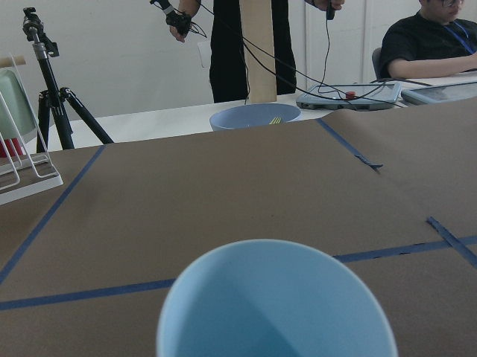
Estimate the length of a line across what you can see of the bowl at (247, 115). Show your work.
True span ≈ 19.7 cm
Opposite edges: (209, 121), (298, 108)
Apparent span = sqrt((298 - 209)^2 + (121 - 108)^2) = 90 px
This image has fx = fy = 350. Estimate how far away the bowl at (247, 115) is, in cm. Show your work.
Distance from the camera = focal length * true span / apparent span = 350 * 19.7 / 90 = 76.6 cm
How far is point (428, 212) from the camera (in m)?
0.341
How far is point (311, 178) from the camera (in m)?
0.432
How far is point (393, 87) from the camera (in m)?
1.100
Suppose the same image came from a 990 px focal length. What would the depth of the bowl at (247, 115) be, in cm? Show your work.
Distance from the camera = focal length * true span / apparent span = 990 * 19.7 / 90 = 216.7 cm
